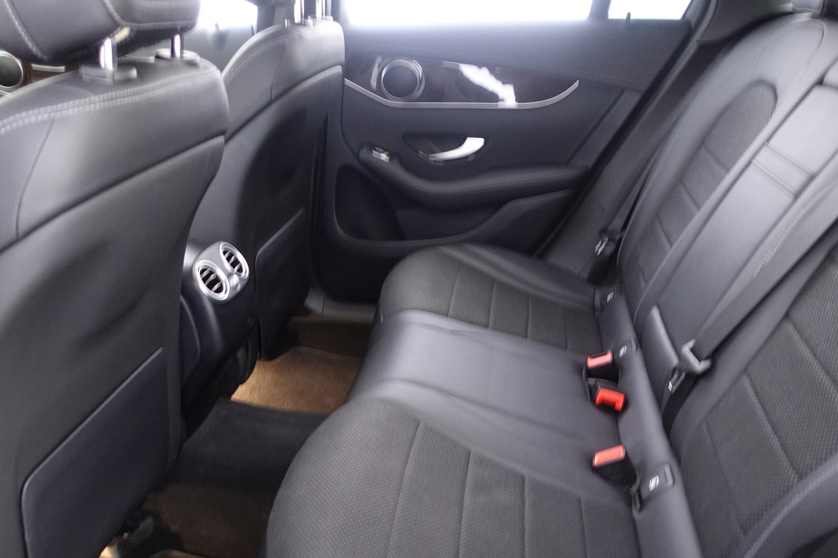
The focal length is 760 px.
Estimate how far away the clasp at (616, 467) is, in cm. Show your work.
Opposite edges: (592, 468), (634, 468)
Real size ≈ 6.2 cm
Size in pixels = 634 - 592 = 42 px
Distance = focal length × real size / size in pixels = 760 × 6.2 / 42 = 112.2 cm
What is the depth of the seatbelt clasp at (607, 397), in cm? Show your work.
Opposite edges: (595, 394), (625, 403)
Real size ≈ 5.4 cm
Size in pixels = √((625 - 595)² + (403 - 394)²) = 31 px
Distance = focal length × real size / size in pixels = 760 × 5.4 / 31 = 132.4 cm
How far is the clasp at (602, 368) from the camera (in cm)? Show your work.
Opposite edges: (584, 368), (618, 368)
Real size ≈ 6.2 cm
Size in pixels = 618 - 584 = 34 px
Distance = focal length × real size / size in pixels = 760 × 6.2 / 34 = 138.6 cm
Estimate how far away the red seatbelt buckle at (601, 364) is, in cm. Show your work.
Opposite edges: (584, 368), (618, 368)
Real size ≈ 6.2 cm
Size in pixels = 618 - 584 = 34 px
Distance = focal length × real size / size in pixels = 760 × 6.2 / 34 = 138.6 cm
